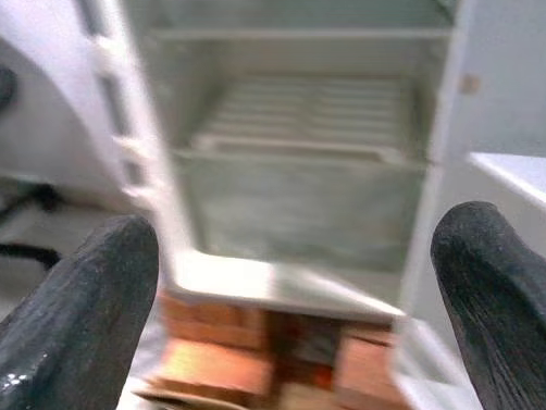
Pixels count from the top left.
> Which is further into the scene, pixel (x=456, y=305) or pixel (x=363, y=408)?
Pixel (x=363, y=408)
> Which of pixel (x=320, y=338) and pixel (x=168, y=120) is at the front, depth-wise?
Pixel (x=168, y=120)
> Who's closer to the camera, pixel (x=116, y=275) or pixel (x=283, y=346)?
Pixel (x=116, y=275)
